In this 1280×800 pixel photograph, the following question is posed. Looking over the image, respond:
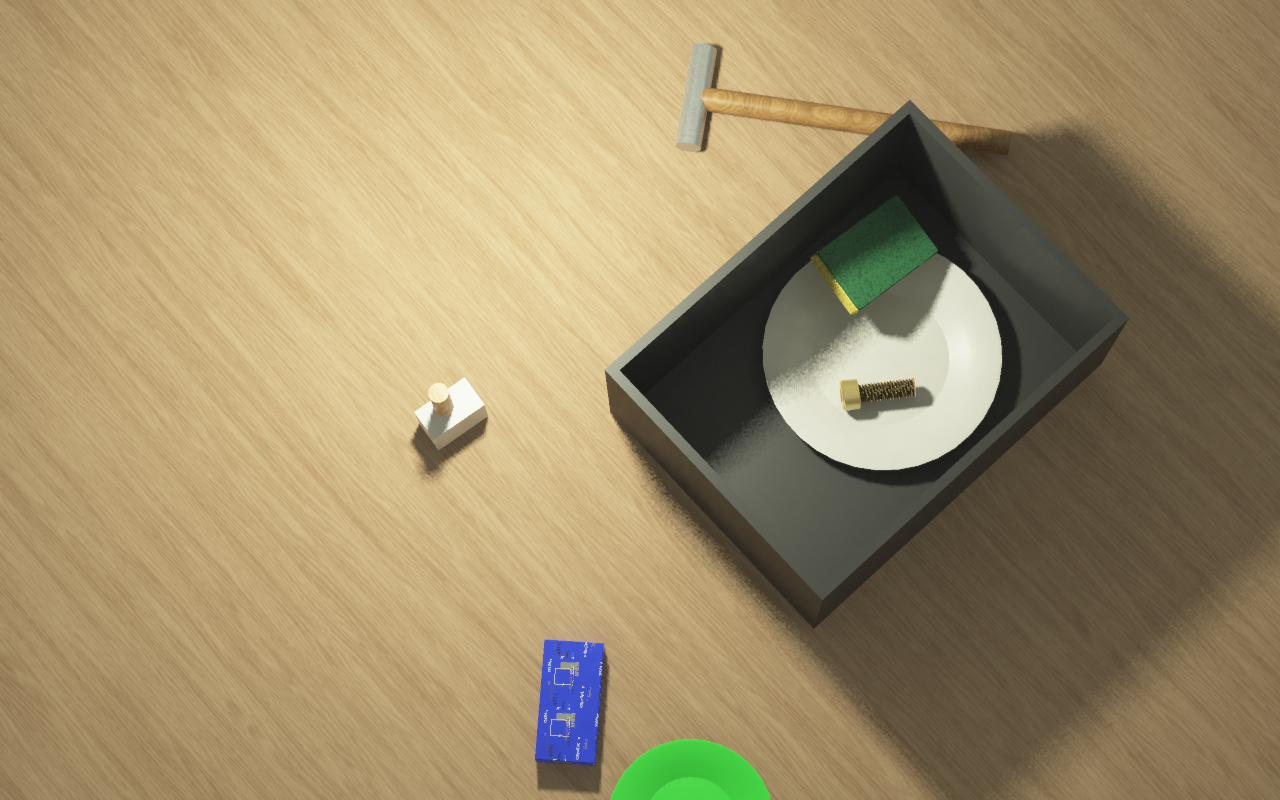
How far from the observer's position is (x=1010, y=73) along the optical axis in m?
2.65

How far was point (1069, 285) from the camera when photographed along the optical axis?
2.45m

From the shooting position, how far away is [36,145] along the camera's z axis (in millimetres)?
2655

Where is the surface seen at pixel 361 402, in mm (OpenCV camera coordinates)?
(-283, 3, 2580)

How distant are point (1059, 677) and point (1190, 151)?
1.862ft

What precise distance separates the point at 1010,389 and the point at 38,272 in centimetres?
100.4

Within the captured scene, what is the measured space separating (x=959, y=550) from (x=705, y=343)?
1.084ft

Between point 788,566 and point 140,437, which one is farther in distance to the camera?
point 140,437

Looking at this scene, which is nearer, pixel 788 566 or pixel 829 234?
pixel 788 566

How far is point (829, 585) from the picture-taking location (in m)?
2.35

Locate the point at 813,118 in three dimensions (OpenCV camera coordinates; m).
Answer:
(0.179, -0.290, 2.620)

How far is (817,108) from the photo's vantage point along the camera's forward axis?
2.62 m

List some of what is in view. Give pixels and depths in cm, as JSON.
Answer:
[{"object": "block", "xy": [457, 419], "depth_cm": 252.5}, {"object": "hammer", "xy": [797, 112], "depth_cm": 262.1}]

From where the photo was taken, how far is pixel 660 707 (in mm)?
2499

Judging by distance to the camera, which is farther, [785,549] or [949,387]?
[949,387]

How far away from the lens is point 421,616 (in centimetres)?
252.5

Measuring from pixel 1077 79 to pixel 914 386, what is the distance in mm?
385

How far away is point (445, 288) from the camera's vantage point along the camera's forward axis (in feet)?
8.56
